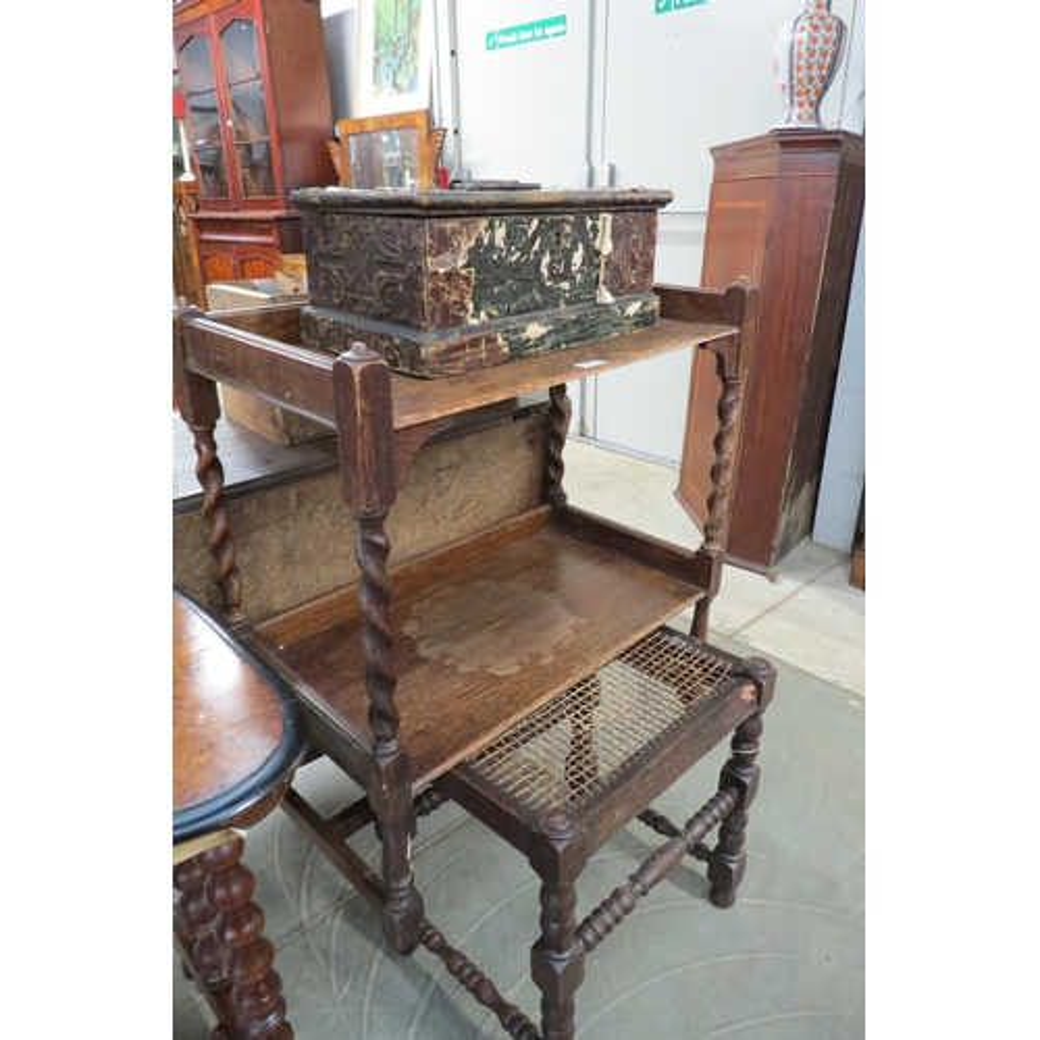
If I drew a straight line from the woven cane seat located at 604,726 to the painted pine box located at 475,271, how long would it be? Roughly is fine. Tell me briefly.
Answer: Looks like 0.6 metres.
Check which of the painted pine box located at 475,271 and the dark wood cabinet located at 795,338 is farther from the camera. Answer in a sentence.
Answer: The dark wood cabinet is more distant.
Need to know how long the dark wood cabinet located at 795,338 is before moving on. Roughly is fine. Answer in a sentence.
Answer: It's about 1.0 metres long.
What is the depth value of the woven cane seat? Roughly is fine. Answer in a sentence.
Answer: The woven cane seat sits about 1.4 metres away.
